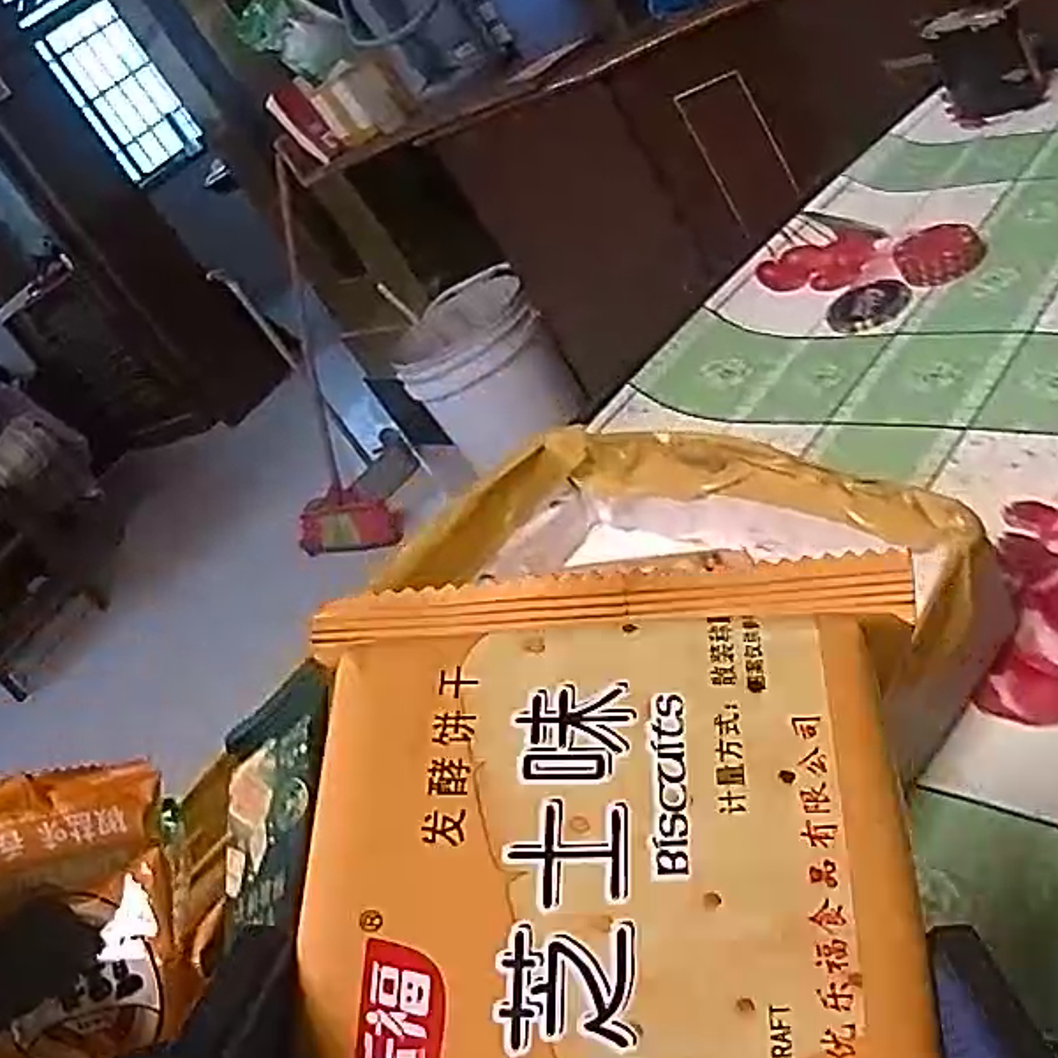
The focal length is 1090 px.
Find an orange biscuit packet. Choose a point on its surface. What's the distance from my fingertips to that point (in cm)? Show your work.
Where the fingertips would meet: at (611, 958), depth ≈ 12.9 cm
Orange biscuit packet: at (618, 1007), depth ≈ 10.3 cm
Ahead = object depth − fingertip depth = 10.3 − 12.9 = -2.6 cm
Right of the fingertips ≈ 0.0 cm
Down from the fingertips ≈ -0.2 cm
Total distance = √(ahead² + right² + down²) = √((-2.6)² + 0.0² + (-0.2)²) = 2.6 cm
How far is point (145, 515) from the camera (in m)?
3.48
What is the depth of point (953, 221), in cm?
44.8
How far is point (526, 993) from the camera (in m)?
0.10
